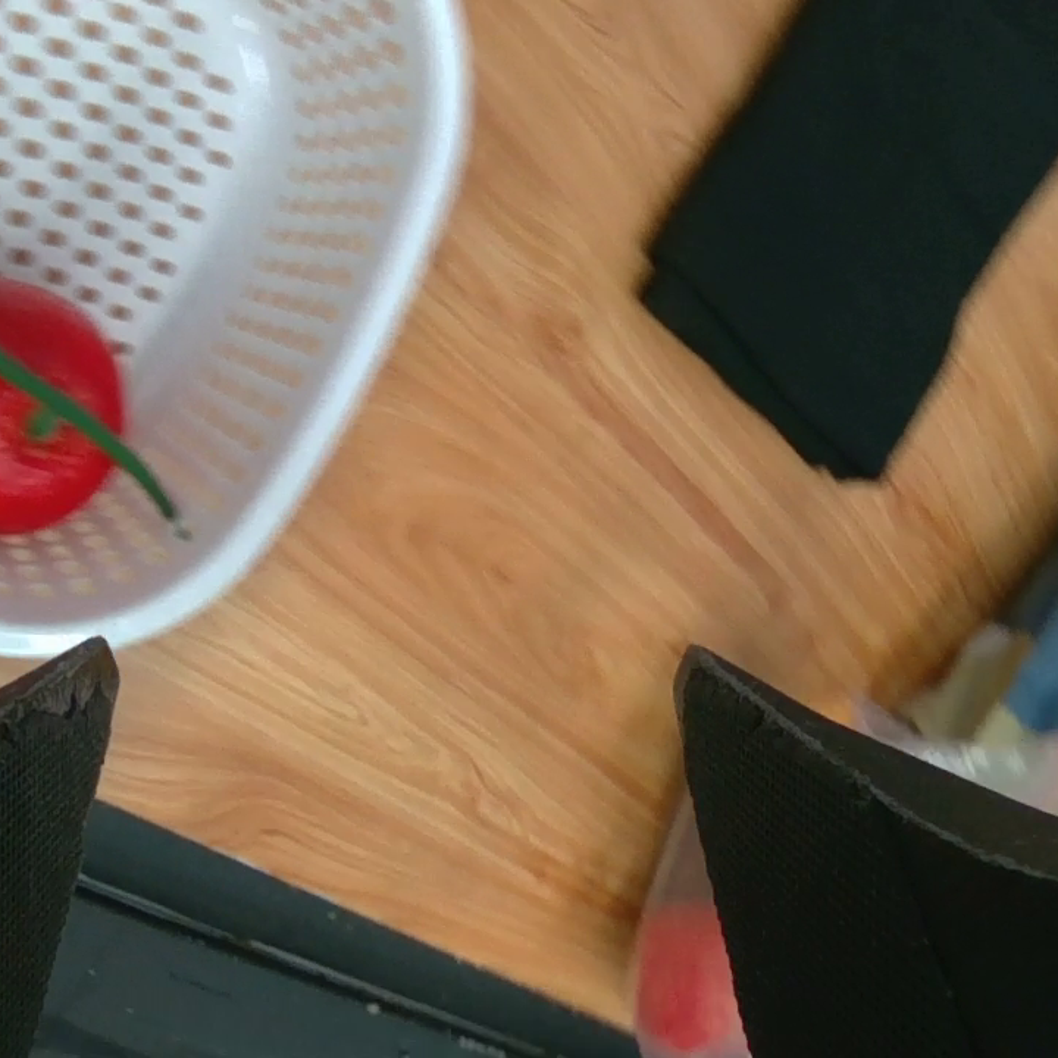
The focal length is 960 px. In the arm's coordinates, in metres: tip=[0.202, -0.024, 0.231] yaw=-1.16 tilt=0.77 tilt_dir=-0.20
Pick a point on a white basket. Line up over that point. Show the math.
White basket: at (385, 287)
Where the gripper would land: (136, 471)
Error right in the image ≈ 0.072 m
Error up in the image ≈ 0.055 m
Image right, in the arm's axes = (cos(yaw), sin(yaw)) = (cos(-1.16), sin(-1.16)) = (0.399, -0.917)
Image up, in the arm's axes = (-sin(yaw), cos(yaw)) = (0.917, 0.399)
Move = error right * image right + error up * image up = 0.072 * (0.399, -0.917) + 0.055 * (0.917, 0.399) = (0.079, -0.044) m
New position = tip + move = (0.202, -0.024) + (0.079, -0.044) = (0.281, -0.068) m
Length of the move = sqrt(0.079^2 + (-0.044)^2) = 0.090 m
Lined up already (within 0.02 m)? 0.090 >= 0.02, so no
